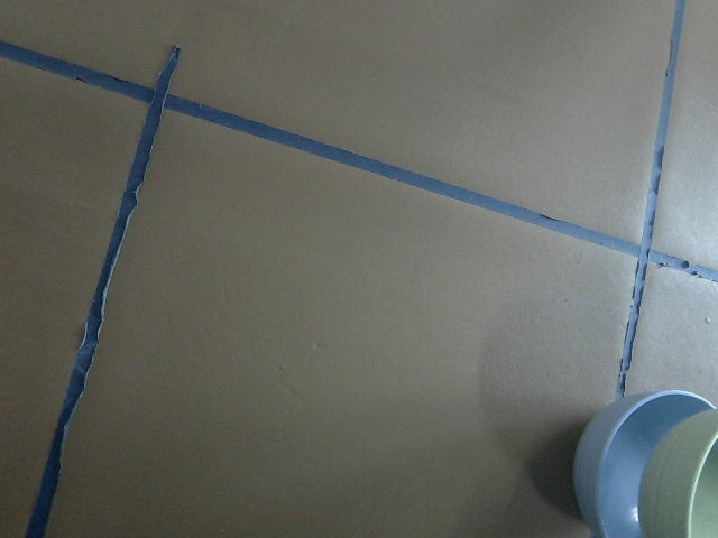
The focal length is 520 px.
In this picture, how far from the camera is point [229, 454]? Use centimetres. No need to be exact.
33cm.
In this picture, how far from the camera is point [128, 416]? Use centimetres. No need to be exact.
31cm.
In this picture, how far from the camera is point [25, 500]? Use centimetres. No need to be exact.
30cm.
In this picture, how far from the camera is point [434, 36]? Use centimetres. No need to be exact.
40cm.
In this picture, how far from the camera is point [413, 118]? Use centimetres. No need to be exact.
39cm.
